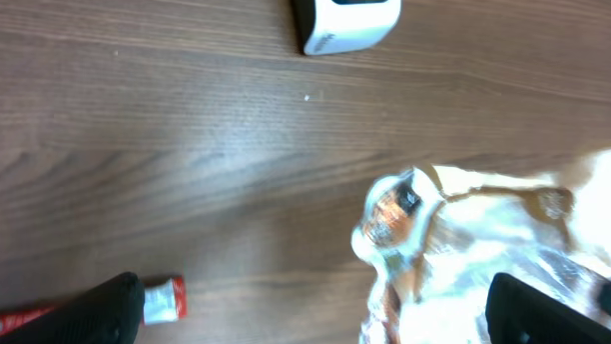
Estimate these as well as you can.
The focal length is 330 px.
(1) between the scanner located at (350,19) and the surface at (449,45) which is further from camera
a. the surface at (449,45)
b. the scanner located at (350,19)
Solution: a
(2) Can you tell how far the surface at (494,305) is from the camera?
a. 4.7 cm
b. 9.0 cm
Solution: b
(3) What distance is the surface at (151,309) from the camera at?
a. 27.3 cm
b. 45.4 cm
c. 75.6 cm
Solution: a
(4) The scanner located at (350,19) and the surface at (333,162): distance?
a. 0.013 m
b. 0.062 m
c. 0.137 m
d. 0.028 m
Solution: c
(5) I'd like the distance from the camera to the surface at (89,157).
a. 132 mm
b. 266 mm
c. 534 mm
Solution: b
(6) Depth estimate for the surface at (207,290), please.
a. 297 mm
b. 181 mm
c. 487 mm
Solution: a
